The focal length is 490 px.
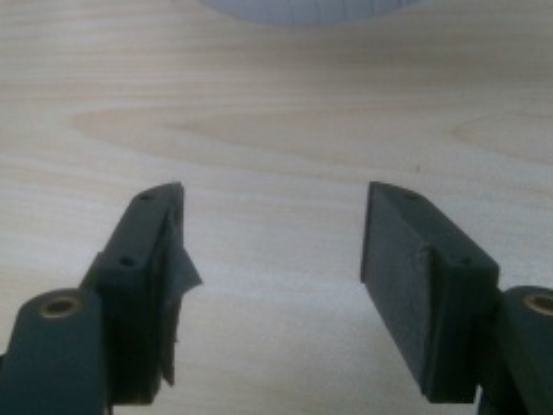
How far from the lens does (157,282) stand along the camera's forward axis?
78 millimetres

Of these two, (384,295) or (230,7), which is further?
(230,7)

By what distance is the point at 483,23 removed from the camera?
0.177 m

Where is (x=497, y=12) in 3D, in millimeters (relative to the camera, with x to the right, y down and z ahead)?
(77, -69, 178)

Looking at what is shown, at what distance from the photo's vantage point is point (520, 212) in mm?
147

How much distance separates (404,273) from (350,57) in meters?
0.116

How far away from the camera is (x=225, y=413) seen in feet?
0.453

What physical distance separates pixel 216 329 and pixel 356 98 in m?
0.091

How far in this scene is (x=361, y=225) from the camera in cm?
15.4

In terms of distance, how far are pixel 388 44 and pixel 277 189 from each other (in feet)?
0.226

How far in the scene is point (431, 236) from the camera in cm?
8.2

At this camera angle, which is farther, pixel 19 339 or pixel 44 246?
pixel 44 246

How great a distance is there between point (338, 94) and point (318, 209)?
45 millimetres

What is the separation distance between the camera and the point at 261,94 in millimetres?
183

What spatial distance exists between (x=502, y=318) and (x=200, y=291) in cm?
10.0

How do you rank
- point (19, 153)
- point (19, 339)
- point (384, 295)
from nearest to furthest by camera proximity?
point (19, 339)
point (384, 295)
point (19, 153)

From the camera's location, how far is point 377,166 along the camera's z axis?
0.530ft

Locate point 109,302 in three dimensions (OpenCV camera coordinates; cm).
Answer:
(-2.4, 1.4, 7.0)

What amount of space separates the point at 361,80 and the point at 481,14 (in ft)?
0.159

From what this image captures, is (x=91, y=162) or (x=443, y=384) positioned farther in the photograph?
(x=91, y=162)

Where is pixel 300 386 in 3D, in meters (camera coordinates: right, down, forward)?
(0.006, 0.049, 0.138)

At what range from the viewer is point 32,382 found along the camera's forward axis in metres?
0.054

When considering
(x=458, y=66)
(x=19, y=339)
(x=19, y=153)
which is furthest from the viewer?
(x=19, y=153)
